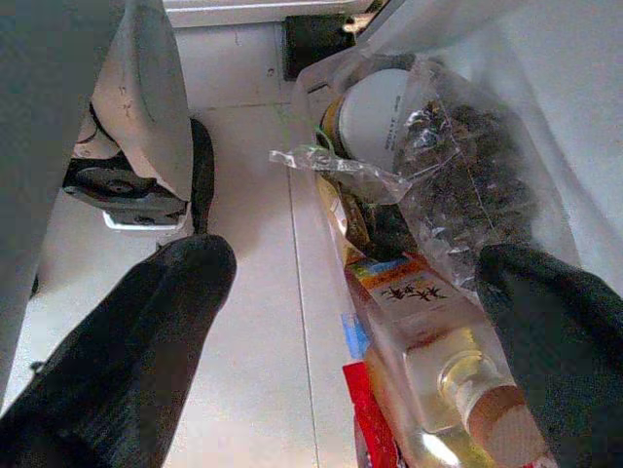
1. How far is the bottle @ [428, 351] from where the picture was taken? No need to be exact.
9 in.
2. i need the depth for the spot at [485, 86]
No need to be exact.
9 in.
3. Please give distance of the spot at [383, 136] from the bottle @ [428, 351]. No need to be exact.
5 in.
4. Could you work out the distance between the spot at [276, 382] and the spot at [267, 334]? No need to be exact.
3 in.
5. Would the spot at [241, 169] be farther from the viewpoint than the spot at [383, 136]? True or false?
True.
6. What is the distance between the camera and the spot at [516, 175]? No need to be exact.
8 in.
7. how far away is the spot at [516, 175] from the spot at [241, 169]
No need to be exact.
17 in.
